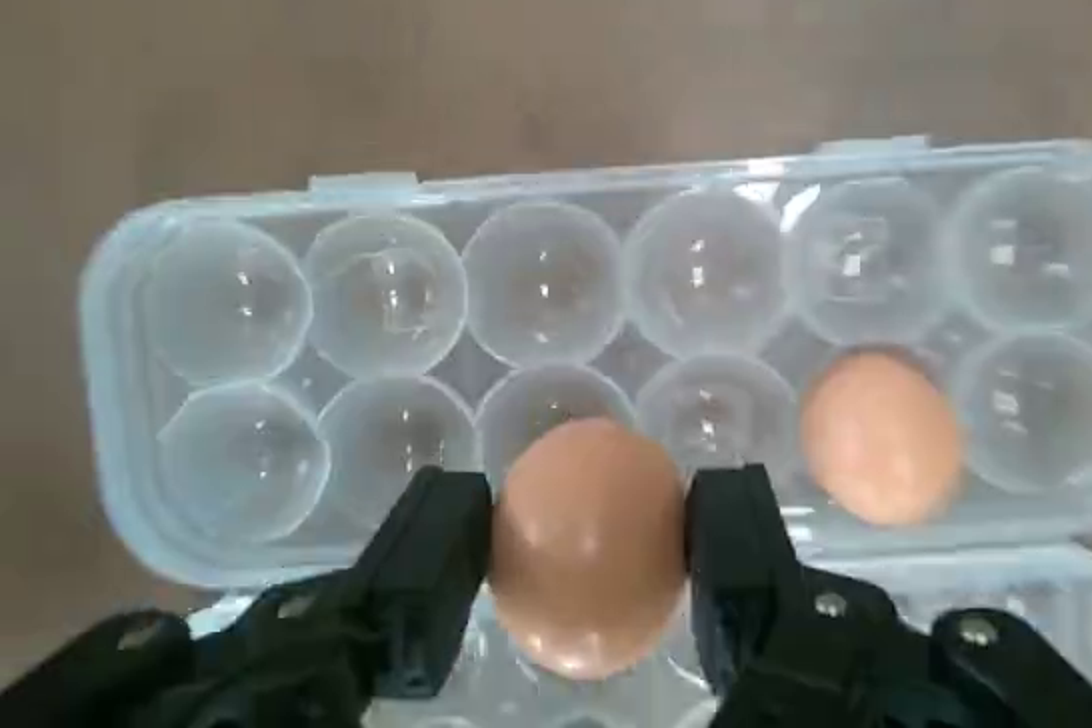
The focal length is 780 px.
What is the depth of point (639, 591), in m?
0.126
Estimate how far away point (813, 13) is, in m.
0.248
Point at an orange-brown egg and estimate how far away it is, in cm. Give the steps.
Position in the image: (587, 547)
Edges: (588, 419), (588, 679)
Size in the image = 679 - 419 = 260 px
Real size ≈ 4.3 cm
Distance from the camera = focal length * real size / size in the image = 780 * 4.3 / 260 = 12.9 cm
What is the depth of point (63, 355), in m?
0.256
